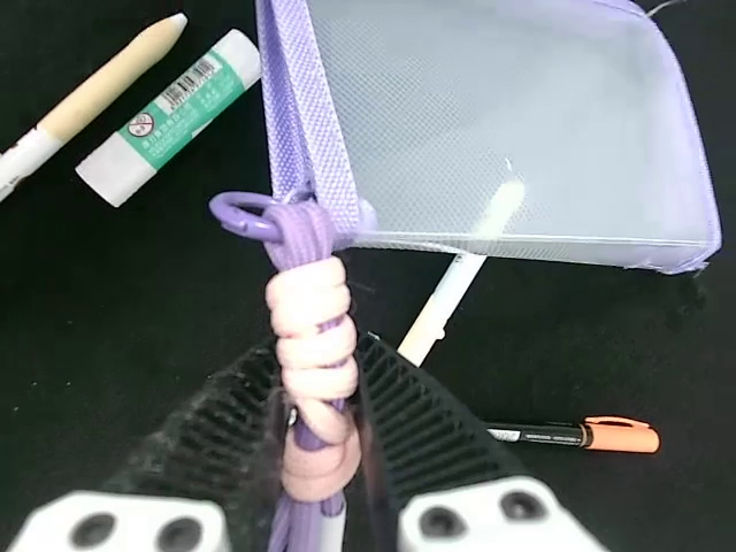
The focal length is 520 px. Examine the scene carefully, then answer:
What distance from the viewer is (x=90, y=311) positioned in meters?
0.208

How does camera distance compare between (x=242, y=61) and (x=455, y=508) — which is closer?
(x=455, y=508)

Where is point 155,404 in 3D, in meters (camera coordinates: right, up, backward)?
(-0.084, -0.055, -0.214)

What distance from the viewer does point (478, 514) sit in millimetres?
75

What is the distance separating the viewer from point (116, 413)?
8.28 inches

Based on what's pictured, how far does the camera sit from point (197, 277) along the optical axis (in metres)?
0.217

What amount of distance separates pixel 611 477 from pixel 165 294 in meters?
0.234

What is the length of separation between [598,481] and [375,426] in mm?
217

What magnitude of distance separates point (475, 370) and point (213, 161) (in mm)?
151

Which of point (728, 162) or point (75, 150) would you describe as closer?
point (75, 150)

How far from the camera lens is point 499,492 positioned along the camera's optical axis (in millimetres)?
78

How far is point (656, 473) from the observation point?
0.271m

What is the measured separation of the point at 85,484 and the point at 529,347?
0.663ft

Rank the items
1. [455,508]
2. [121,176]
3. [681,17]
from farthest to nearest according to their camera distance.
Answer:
1. [681,17]
2. [121,176]
3. [455,508]

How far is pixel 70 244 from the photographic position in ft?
0.676

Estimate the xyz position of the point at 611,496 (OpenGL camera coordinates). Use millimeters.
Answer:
(127, -115, -265)

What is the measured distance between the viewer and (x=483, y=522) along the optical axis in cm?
7.4

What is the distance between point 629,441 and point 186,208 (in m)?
0.236

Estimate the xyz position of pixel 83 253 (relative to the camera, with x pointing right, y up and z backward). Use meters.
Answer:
(-0.111, 0.007, -0.207)

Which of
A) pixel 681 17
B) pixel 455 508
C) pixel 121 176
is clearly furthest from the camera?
pixel 681 17

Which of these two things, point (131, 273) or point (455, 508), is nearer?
point (455, 508)

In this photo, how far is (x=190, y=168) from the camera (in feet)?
0.707
